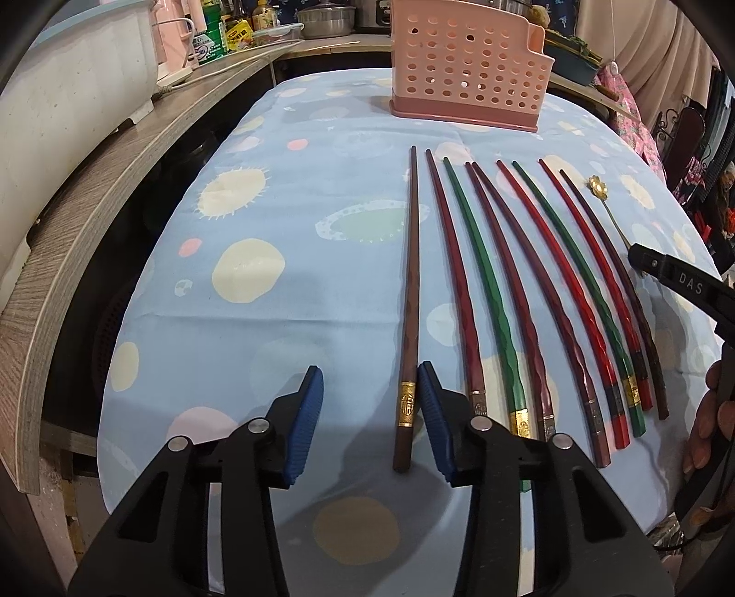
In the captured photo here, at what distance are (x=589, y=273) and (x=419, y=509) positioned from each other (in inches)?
6.82

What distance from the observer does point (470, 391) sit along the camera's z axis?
0.393ft

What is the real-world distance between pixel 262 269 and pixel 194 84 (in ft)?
1.216

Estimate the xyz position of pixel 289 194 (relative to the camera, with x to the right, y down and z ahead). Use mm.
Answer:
(-59, -76, 194)

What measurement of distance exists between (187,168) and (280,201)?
0.362 metres

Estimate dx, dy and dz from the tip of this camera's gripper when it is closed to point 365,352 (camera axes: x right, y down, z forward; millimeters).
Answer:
(-1, -9, 1)

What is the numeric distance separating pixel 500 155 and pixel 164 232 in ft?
1.010

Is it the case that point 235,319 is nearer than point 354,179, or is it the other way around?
point 235,319

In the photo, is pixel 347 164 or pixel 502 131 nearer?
pixel 347 164

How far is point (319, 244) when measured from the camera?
167 millimetres

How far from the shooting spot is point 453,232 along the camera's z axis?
168mm

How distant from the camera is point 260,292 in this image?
0.495 ft

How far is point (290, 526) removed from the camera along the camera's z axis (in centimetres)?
8.9

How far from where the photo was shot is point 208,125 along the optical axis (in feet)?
1.214

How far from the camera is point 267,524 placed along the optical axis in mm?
41

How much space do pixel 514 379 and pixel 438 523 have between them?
76 mm

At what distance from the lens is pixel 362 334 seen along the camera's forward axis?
137 mm

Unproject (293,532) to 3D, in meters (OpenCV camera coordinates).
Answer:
(-0.032, 0.101, 0.087)

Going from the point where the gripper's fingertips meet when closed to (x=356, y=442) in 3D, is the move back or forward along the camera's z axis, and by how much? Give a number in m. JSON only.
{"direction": "back", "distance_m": 0.020}

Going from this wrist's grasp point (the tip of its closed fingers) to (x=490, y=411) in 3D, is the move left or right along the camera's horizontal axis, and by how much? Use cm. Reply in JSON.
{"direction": "right", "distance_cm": 5.7}

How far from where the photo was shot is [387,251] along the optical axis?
16.3cm

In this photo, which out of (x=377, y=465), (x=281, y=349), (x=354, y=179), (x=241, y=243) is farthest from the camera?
(x=354, y=179)

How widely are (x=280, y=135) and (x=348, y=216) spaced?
0.156 metres

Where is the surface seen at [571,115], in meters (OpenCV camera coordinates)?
(0.369, -0.332, 0.331)

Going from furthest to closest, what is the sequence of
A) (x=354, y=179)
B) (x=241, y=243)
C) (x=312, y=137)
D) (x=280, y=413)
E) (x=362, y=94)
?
(x=362, y=94) → (x=312, y=137) → (x=354, y=179) → (x=241, y=243) → (x=280, y=413)

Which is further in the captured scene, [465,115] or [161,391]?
[465,115]

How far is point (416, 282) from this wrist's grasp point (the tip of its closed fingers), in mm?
54
